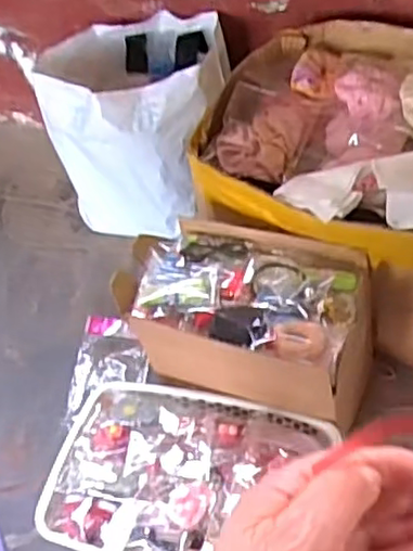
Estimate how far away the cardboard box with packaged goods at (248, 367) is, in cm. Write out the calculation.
Edges: (111, 278), (373, 356)
Real size ~ 30.1 cm
Size in the image = sqrt((373 - 111)**2 + (356 - 278)**2) = 273 px
Focal length ~ 710 px
Distance from the camera = focal length * real size / size in the image = 710 * 30.1 / 273 = 78.3 cm
